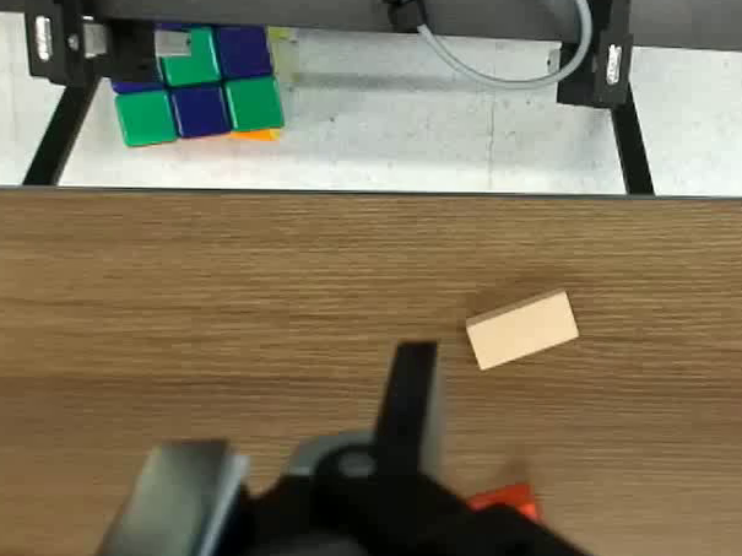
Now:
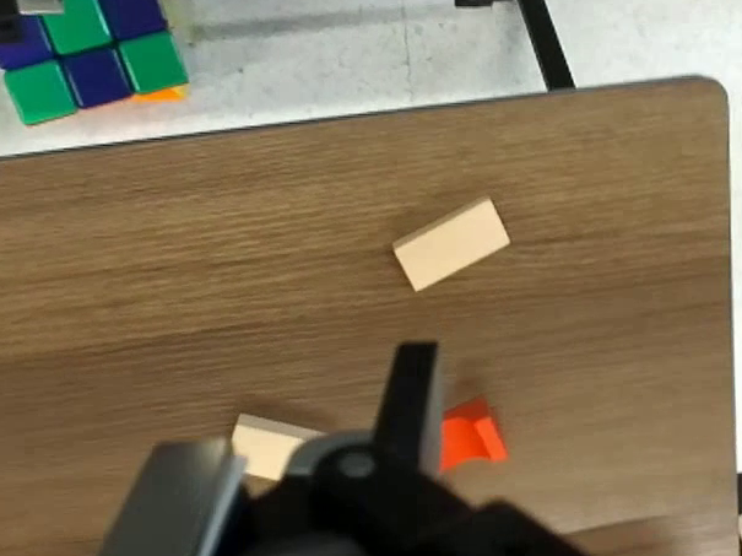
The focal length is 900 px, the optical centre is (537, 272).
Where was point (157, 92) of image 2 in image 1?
[253, 132]
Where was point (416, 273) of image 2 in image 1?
[484, 352]
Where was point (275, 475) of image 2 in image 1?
hidden
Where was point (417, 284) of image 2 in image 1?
[483, 363]
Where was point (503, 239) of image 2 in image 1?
[572, 332]
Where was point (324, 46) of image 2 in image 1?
[416, 107]
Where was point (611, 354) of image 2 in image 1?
[660, 457]
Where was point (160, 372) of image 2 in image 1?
[226, 410]
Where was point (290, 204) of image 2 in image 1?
[374, 269]
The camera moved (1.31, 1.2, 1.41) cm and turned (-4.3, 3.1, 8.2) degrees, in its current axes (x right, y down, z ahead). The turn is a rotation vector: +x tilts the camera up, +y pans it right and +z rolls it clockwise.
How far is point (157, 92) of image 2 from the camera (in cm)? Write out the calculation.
Same point in image 1: (253, 132)
Lens distortion: small
Corrected for the turn = (253, 132) rotated by (4.3, -3.1, -8.2) degrees = (172, 106)
Parallax in x = 172 - 157 = 15 px
Pixels from centre = 172 - 537 = -365 px
Depth = (focal length * move right - pixels from centre * move ahead) / parallax = (900 * 1.31 - (-365) * 1.41) / 15 = (1179 - (-514.65)) / 15 = 1693.65 / 15 = 112.9 cm
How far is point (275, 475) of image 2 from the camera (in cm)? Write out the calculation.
Same point in image 1: hidden, so can't triangulate
Depth: about 51.6 cm
